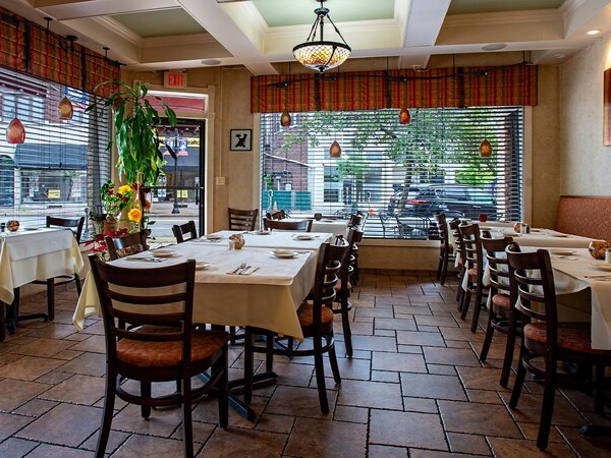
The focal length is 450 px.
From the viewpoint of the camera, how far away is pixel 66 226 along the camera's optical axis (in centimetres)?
469

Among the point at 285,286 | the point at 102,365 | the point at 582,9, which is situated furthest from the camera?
the point at 582,9

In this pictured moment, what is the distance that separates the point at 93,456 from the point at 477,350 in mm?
2566

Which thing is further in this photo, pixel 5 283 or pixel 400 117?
pixel 400 117

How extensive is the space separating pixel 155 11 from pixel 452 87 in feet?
12.9

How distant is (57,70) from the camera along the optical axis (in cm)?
527

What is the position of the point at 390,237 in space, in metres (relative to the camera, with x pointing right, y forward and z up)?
(1.25, 6.53, -0.13)

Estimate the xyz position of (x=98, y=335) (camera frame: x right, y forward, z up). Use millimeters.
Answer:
(-1680, 3690, -865)

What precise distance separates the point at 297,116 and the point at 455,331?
4.17 m

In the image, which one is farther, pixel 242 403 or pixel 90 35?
pixel 90 35

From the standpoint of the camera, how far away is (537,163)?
608 cm

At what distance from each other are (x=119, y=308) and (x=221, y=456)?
0.86 m

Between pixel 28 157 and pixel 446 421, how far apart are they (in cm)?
499

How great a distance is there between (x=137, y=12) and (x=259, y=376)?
4.28m

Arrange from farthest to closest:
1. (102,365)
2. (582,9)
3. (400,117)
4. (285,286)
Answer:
(400,117) → (582,9) → (102,365) → (285,286)

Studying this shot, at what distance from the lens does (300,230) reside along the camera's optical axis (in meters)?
4.44

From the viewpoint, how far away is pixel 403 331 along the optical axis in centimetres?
377

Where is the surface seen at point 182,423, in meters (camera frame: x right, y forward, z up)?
(-0.57, 2.12, -0.91)

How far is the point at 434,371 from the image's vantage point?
2.92 m

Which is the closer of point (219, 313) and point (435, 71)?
point (219, 313)

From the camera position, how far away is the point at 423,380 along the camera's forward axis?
2.79 metres

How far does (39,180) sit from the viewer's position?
520cm

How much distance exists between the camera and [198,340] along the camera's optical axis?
212 centimetres
